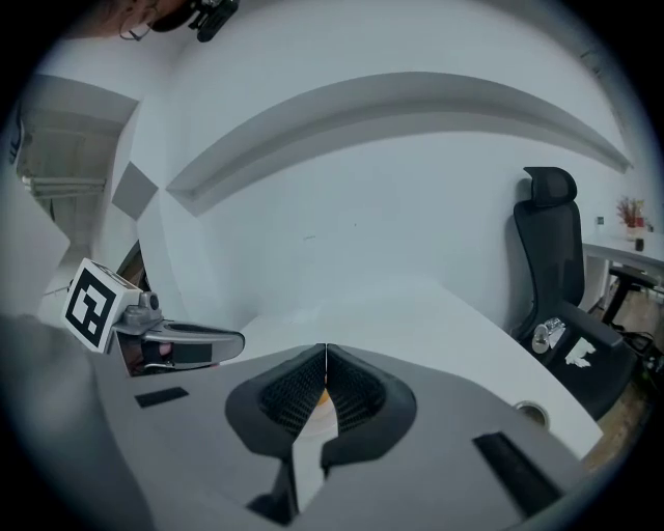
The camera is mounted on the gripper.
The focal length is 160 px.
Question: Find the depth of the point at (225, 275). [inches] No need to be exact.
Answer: Maybe 26 in.

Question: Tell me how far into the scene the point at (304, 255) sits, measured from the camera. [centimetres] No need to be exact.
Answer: Roughly 57 cm from the viewpoint.

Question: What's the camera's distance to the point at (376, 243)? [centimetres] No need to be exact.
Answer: I'd estimate 52 cm.

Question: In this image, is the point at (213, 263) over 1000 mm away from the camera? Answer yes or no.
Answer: no

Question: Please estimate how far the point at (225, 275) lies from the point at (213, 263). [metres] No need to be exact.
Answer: Estimated: 0.10 m.

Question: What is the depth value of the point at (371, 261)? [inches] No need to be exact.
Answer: It's roughly 21 in from the lens.

